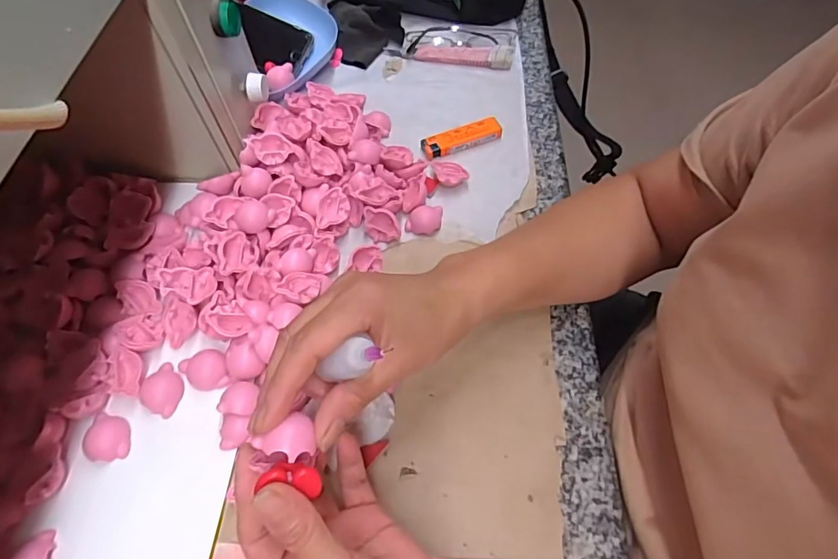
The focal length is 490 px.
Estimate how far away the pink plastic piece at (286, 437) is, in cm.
24.7
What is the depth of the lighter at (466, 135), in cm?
48.8
